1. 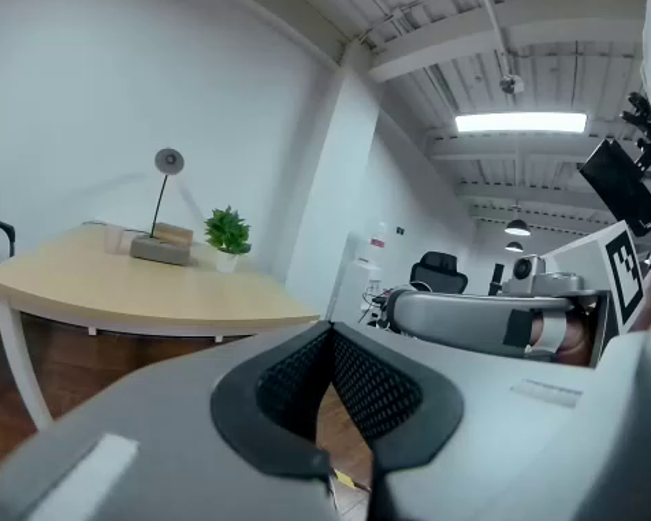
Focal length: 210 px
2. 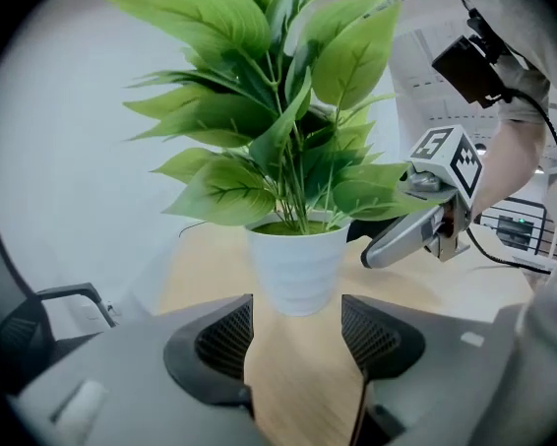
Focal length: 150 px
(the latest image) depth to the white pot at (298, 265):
0.11 meters
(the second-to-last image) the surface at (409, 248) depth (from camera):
3.08 meters
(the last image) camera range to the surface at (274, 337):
0.12 meters
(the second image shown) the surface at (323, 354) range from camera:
0.10 meters
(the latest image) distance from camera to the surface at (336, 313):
0.14 meters
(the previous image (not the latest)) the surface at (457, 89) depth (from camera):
1.57 meters
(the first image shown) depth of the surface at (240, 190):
1.33 meters
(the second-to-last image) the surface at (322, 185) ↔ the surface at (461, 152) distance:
2.52 meters
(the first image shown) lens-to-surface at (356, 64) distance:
1.34 meters
